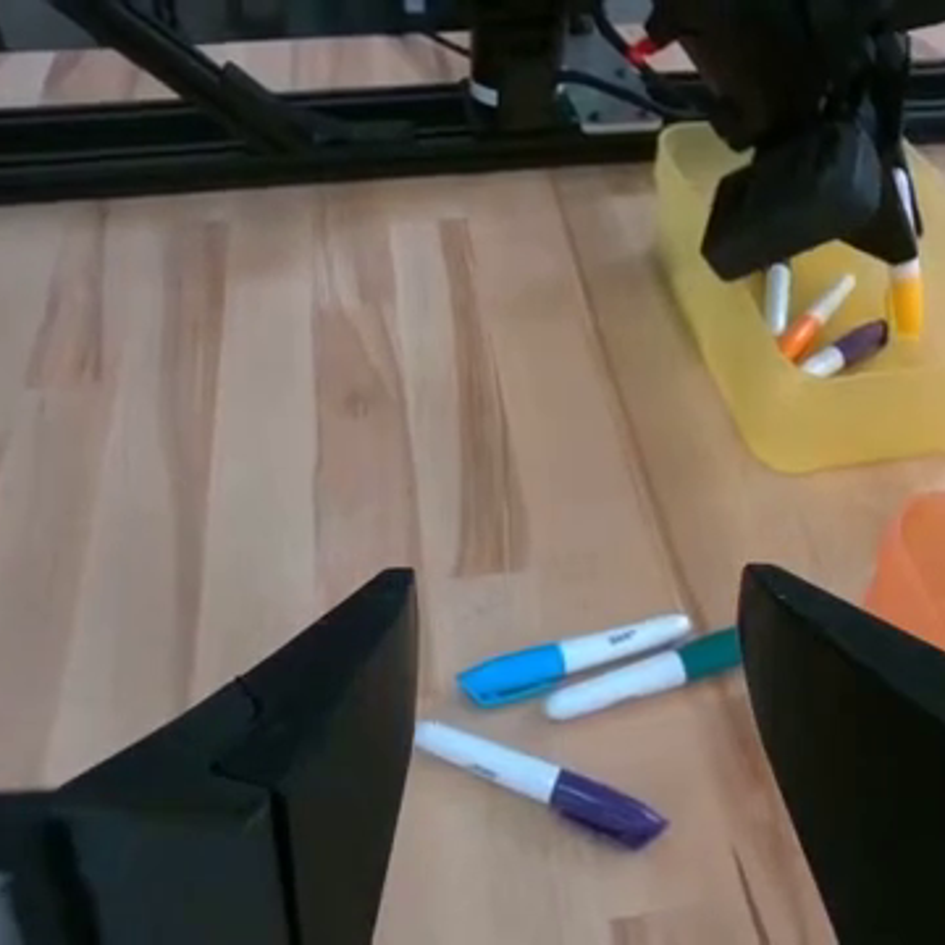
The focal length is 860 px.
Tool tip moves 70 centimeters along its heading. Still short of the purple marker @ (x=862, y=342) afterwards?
no
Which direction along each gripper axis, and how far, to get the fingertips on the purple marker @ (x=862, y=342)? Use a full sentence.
Move the gripper 160 millimeters to the right, 33 millimeters down and 318 millimeters forward.
